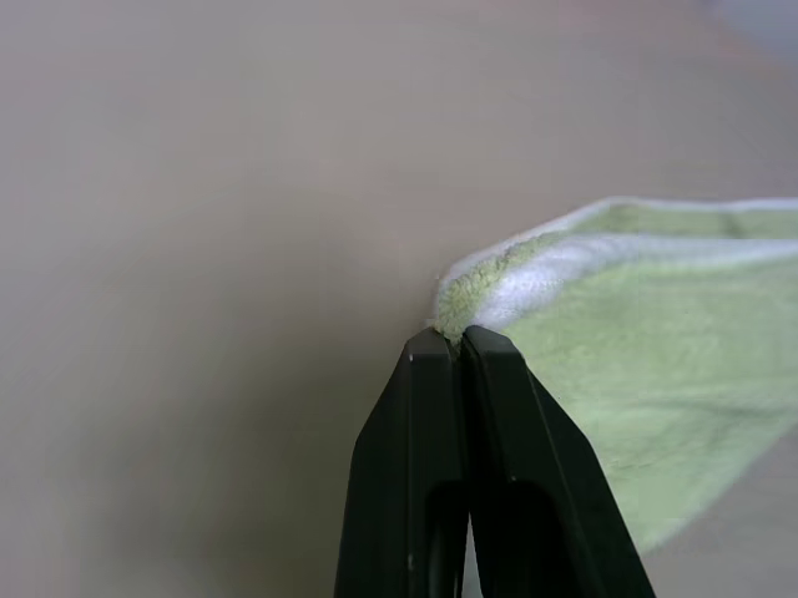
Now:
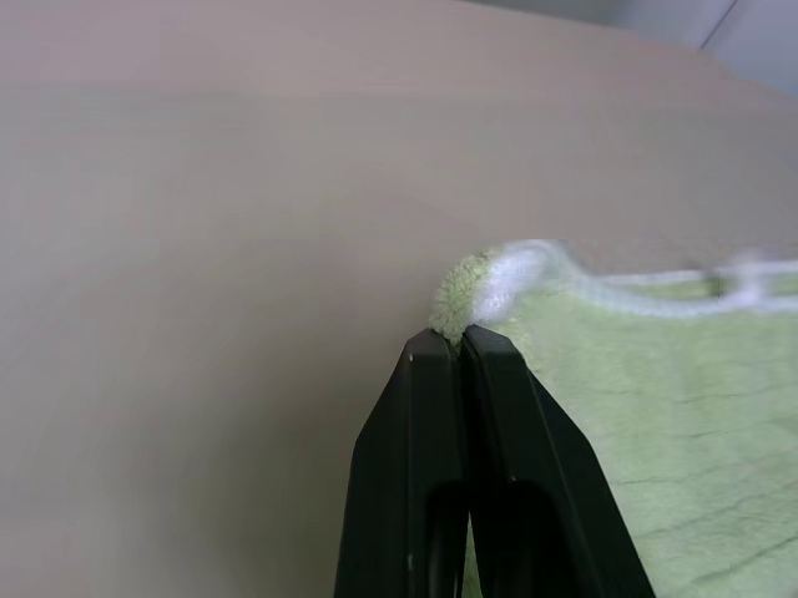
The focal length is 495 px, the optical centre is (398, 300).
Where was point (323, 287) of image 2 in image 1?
[337, 130]
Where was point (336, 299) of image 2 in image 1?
[348, 140]
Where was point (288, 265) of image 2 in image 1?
[306, 111]
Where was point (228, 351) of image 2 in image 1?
[254, 163]
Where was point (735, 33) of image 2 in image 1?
out of view
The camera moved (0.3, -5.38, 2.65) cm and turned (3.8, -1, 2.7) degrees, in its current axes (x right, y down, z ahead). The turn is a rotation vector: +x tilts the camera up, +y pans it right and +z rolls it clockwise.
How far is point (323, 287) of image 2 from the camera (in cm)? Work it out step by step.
Same point in image 1: (337, 130)
Lens distortion: small
Corrected for the turn = (337, 130) rotated by (-3.8, 1, -2.7) degrees = (340, 169)
Disparity in y = 169 - 287 = -118 px
Pixels from centre = 169 - 300 = -131 px
Depth = (focal length * move down - pixels from centre * move ahead) / disparity = (495 * (-5.38) - (-131) * 2.65) / (-118) = (-2663.1 - (-347.15)) / (-118) = -2315.95 / (-118) = 19.6 cm
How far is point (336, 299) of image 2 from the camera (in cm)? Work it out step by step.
Same point in image 1: (348, 140)
Lens distortion: small
Corrected for the turn = (348, 140) rotated by (-3.8, 1, -2.7) degrees = (351, 178)
Disparity in y = 178 - 299 = -121 px
Pixels from centre = 178 - 300 = -122 px
Depth = (focal length * move down - pixels from centre * move ahead) / disparity = (495 * (-5.38) - (-122) * 2.65) / (-121) = (-2663.1 - (-323.3)) / (-121) = -2339.8 / (-121) = 19.3 cm
